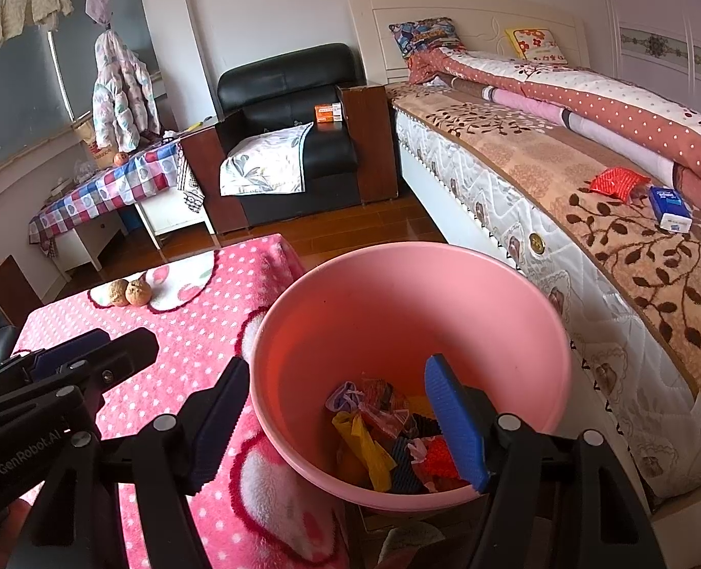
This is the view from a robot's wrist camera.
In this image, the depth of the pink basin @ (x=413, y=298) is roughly 0.30 metres.
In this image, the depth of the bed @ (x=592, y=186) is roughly 0.35 metres.
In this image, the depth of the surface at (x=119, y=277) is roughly 1.41 metres.
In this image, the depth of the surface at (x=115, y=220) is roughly 1.72 metres.
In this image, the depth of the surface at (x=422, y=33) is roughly 1.29 metres.
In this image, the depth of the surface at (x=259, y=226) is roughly 1.46 metres.
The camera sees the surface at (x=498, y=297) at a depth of 0.26 metres.
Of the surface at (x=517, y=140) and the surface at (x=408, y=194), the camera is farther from the surface at (x=408, y=194).
